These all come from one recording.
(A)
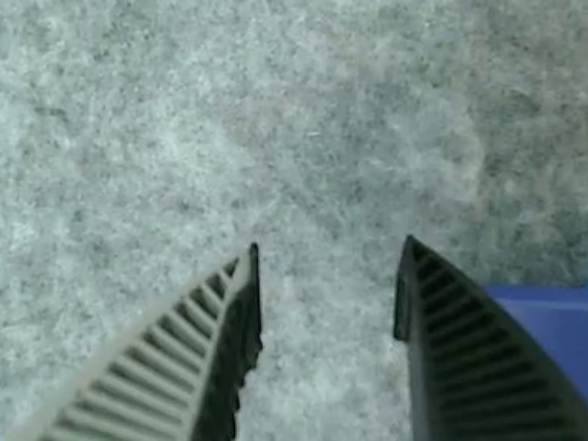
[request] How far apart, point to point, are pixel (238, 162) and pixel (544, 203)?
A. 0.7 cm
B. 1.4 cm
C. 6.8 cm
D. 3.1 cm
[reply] C
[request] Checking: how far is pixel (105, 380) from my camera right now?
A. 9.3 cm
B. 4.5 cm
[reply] A
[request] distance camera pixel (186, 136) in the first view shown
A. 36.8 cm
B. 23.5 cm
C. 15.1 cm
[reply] C
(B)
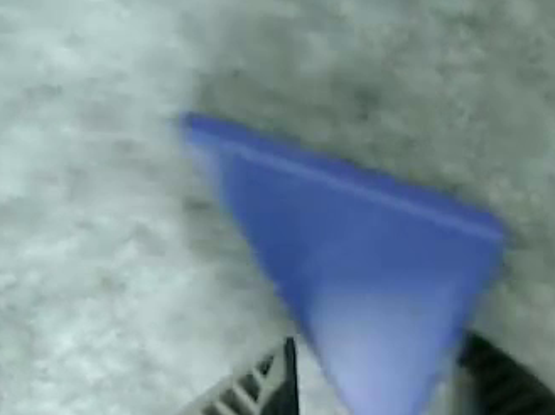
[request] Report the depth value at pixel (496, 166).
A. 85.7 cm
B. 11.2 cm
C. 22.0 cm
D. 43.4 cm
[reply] B
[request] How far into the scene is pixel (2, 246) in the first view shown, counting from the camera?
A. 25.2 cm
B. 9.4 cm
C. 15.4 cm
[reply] C
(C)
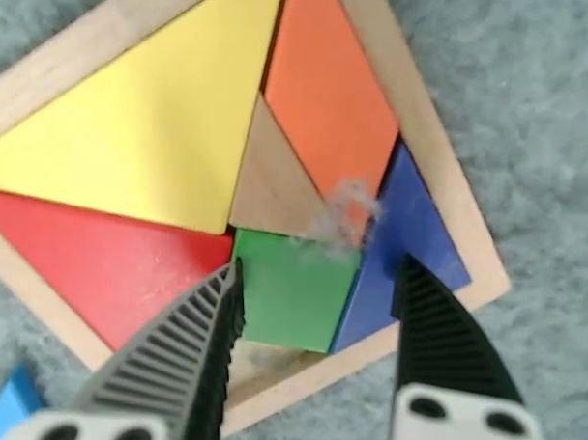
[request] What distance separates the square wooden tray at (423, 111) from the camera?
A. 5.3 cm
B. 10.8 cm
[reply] B
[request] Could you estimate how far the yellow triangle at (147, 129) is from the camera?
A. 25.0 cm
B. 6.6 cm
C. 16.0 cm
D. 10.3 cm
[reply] D
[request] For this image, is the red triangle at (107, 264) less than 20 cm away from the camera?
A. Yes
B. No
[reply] A
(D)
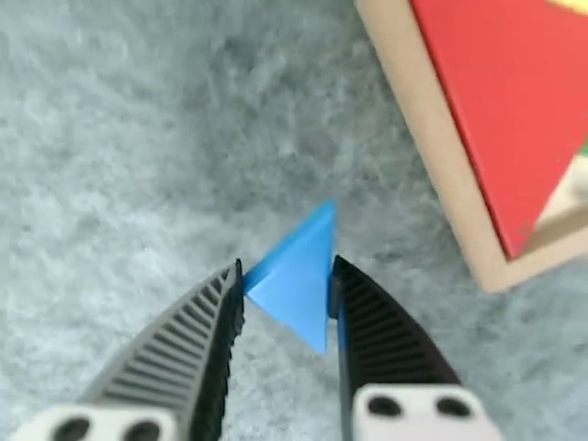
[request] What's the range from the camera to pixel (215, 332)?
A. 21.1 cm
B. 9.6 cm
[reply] B
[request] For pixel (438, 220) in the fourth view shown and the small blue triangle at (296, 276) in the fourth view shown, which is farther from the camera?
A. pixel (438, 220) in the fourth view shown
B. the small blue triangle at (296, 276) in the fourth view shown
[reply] A
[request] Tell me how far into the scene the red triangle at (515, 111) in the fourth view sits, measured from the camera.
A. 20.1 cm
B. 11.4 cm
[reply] B
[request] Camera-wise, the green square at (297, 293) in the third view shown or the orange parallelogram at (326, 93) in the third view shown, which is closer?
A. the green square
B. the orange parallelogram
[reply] B
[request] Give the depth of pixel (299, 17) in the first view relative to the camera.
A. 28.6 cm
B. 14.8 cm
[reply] B
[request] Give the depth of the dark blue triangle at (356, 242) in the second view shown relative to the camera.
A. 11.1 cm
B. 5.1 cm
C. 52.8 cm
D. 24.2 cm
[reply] A
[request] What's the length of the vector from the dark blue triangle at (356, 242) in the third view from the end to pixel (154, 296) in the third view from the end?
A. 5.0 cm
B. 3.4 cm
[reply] B
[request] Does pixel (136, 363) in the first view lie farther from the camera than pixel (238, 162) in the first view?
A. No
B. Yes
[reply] A
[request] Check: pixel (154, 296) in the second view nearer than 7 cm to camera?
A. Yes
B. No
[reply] B
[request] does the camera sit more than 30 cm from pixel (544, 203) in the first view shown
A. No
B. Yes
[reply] A
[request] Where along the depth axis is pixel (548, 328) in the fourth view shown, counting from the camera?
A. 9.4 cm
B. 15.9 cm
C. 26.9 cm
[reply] B
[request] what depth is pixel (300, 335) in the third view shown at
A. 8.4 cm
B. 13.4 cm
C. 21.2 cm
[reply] B
